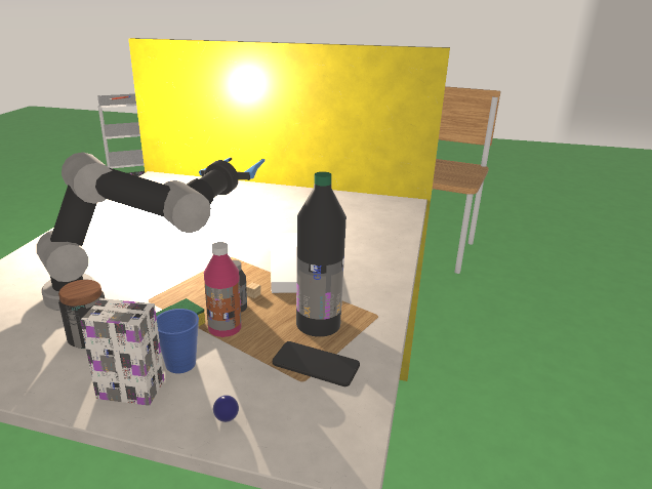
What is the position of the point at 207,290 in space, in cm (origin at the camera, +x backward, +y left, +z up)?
(-97.2, 21.9, -8.5)

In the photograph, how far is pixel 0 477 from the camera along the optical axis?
153.2 centimetres

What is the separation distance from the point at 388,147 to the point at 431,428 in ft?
3.083

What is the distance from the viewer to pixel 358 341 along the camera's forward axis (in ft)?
3.322

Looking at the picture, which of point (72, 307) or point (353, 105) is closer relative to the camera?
point (72, 307)

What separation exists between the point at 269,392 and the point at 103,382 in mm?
267

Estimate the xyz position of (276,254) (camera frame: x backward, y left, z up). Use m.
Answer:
(-1.262, 0.119, -0.024)

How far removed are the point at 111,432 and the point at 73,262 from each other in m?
0.400

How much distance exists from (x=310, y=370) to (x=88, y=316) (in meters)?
0.375

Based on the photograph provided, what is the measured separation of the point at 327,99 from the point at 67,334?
103.2 centimetres

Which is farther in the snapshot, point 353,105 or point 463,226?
point 463,226

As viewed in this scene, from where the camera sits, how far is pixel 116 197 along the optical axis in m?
1.017

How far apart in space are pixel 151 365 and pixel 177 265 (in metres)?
0.459

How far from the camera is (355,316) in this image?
108.9cm

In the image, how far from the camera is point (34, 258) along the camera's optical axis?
1.259 m

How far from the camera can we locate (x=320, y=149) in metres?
1.700

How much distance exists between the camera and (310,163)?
1728 millimetres

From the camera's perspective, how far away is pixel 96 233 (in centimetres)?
140.0

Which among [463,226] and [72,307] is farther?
[463,226]

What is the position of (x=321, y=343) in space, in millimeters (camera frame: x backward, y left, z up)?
(-1001, 9, -187)

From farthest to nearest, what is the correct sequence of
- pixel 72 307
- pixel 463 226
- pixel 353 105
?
pixel 463 226 → pixel 353 105 → pixel 72 307

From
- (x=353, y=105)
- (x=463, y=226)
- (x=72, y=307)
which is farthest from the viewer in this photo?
(x=463, y=226)

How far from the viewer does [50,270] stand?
39.89 inches
